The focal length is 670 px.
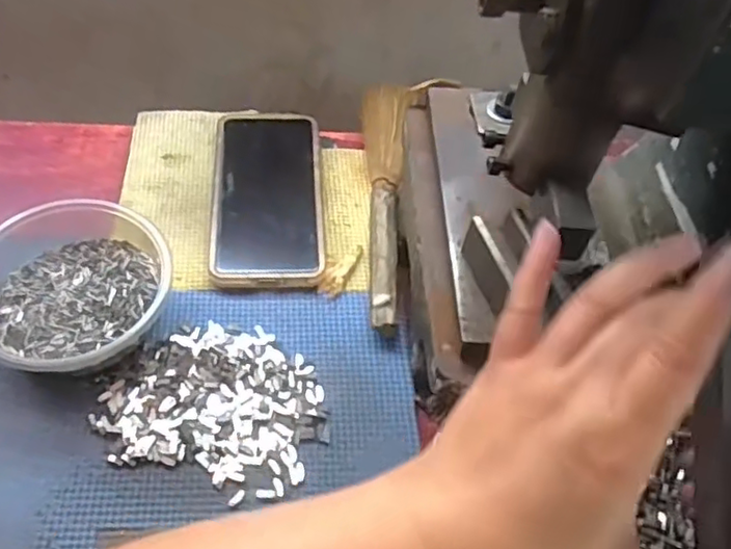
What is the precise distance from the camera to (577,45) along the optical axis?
0.848 feet

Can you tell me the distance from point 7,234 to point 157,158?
0.457 feet

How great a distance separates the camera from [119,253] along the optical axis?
409 millimetres

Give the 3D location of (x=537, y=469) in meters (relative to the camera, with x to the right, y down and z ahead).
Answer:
(0.060, 0.068, 0.238)

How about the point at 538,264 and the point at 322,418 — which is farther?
the point at 322,418

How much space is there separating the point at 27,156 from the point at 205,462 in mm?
289

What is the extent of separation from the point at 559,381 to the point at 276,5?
1.677ft

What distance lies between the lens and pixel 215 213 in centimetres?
45.8

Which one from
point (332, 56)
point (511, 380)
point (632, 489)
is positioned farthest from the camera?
point (332, 56)

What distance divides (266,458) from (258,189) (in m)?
0.194

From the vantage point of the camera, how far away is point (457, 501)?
0.807 ft

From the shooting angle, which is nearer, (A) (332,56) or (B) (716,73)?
(B) (716,73)

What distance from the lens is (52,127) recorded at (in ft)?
1.697

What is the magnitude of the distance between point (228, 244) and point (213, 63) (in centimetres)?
33.1

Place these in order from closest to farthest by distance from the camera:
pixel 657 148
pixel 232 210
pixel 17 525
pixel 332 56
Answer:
1. pixel 17 525
2. pixel 657 148
3. pixel 232 210
4. pixel 332 56

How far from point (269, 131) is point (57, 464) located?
0.914 feet

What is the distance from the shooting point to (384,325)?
1.342ft

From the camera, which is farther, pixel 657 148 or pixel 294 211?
pixel 294 211

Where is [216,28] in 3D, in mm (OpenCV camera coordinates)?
(-151, -248, 665)

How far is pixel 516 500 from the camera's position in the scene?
23.7 centimetres

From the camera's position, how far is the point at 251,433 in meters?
0.374

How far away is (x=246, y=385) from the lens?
38.5 cm

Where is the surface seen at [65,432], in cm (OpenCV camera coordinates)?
(-16.7, 8.8, 36.3)
